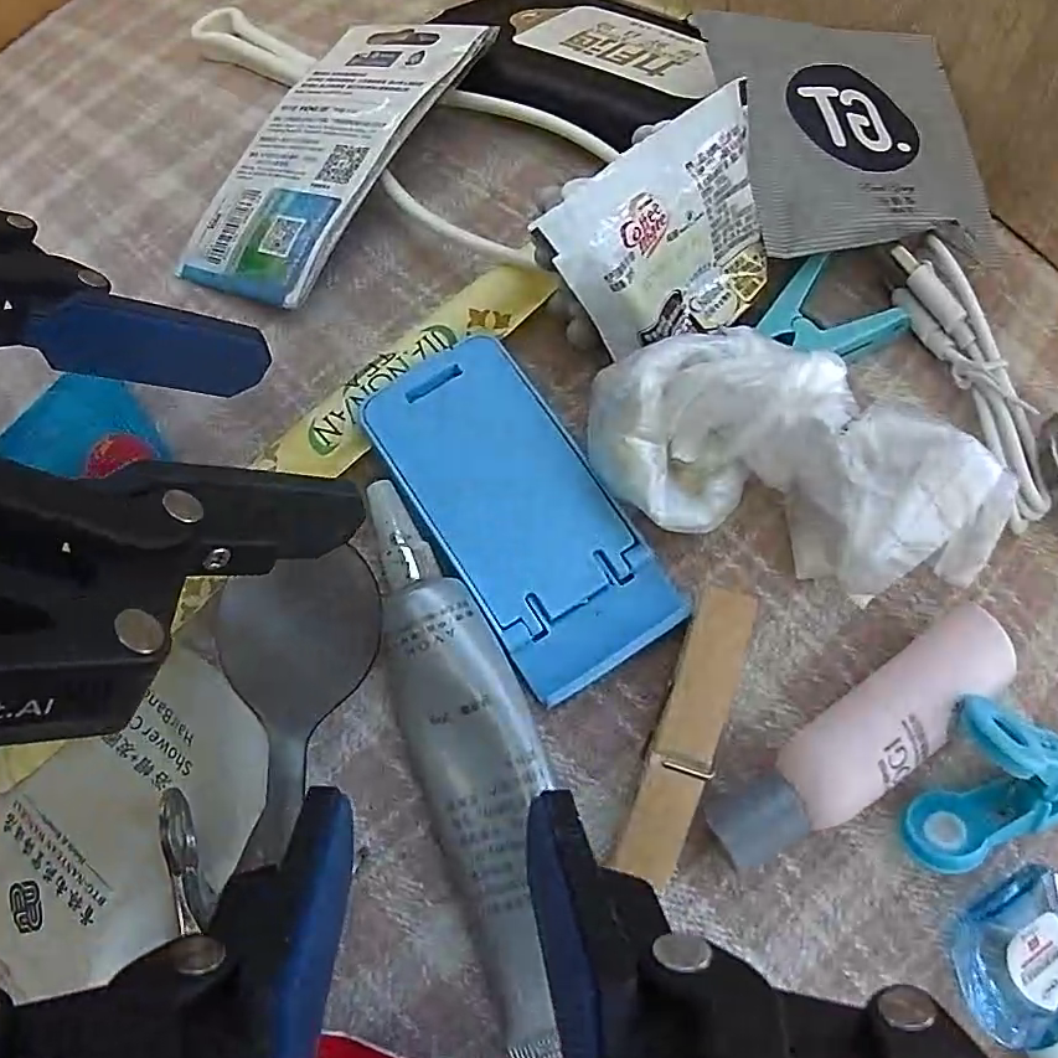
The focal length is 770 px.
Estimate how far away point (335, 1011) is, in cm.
14.5
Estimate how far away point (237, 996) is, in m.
0.071
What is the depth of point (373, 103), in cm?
18.1
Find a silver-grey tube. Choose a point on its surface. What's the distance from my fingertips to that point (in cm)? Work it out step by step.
Where the fingertips would meet: pixel (445, 822), depth ≈ 12.9 cm
Silver-grey tube: pixel (480, 760), depth ≈ 14.4 cm
Ahead = object depth − fingertip depth = 14.4 − 12.9 = 1.5 cm
Right of the fingertips ≈ 0.7 cm
Down from the fingertips ≈ -0.8 cm
Straight-line distance = √(ahead² + right² + down²) = √(1.5² + 0.7² + (-0.8)²) = 1.8 cm
